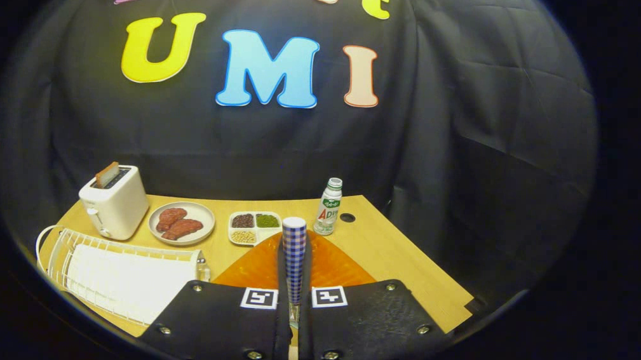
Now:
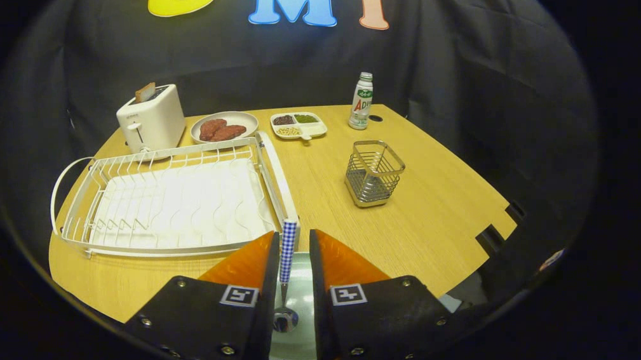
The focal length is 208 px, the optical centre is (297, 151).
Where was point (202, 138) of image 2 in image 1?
[158, 230]
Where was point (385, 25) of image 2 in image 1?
[373, 101]
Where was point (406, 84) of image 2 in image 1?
[393, 167]
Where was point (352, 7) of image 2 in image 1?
[337, 79]
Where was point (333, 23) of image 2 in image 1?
[312, 103]
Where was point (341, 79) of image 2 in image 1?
[317, 170]
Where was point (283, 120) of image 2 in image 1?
[242, 221]
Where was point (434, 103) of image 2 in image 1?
[421, 188]
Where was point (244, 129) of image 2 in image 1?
[200, 227]
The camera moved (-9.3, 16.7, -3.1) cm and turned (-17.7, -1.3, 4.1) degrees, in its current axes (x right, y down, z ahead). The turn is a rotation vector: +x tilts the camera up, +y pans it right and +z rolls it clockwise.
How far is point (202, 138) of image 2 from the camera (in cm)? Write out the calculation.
Match in image 1: (158, 230)
Lens distortion: too large to triangulate
Estimated depth ≈ 51.7 cm
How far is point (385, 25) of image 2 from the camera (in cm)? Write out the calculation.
Match in image 1: (373, 101)
Lens distortion: too large to triangulate
Estimated depth ≈ 70.9 cm
